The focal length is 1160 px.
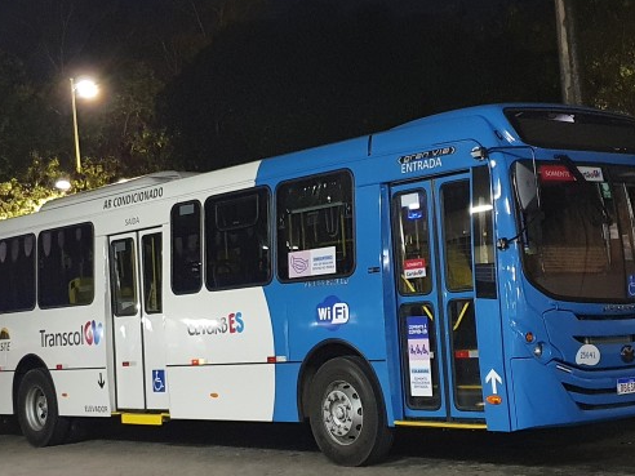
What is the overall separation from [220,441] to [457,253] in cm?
569

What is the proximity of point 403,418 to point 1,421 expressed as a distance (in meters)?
12.4

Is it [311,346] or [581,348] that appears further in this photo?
[311,346]

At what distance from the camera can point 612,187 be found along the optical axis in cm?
1049

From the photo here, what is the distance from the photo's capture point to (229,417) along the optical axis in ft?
41.7

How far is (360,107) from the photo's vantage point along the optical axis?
3681 centimetres

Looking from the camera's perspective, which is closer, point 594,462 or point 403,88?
point 594,462

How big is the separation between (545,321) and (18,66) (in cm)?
3513

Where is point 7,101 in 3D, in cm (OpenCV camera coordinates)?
(-1085, -478, 4028)

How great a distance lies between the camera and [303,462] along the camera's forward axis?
472 inches

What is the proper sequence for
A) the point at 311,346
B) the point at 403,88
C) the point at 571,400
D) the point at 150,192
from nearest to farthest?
1. the point at 571,400
2. the point at 311,346
3. the point at 150,192
4. the point at 403,88

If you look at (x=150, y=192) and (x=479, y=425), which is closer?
(x=479, y=425)

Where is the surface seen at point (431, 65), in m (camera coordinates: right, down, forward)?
(3.56, -5.39, 36.16)

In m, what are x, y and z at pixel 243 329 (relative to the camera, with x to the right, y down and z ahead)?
(-0.81, 1.00, 12.57)

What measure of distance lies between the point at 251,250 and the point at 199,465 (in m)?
2.39

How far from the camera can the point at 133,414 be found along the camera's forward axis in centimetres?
1420

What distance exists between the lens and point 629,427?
40.9 feet

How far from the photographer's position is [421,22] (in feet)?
132

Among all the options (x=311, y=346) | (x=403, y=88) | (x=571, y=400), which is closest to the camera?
(x=571, y=400)

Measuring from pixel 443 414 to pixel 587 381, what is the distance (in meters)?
1.31

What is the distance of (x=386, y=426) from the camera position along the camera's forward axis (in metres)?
10.9

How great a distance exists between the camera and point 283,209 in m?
12.1

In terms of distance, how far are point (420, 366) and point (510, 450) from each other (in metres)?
2.01
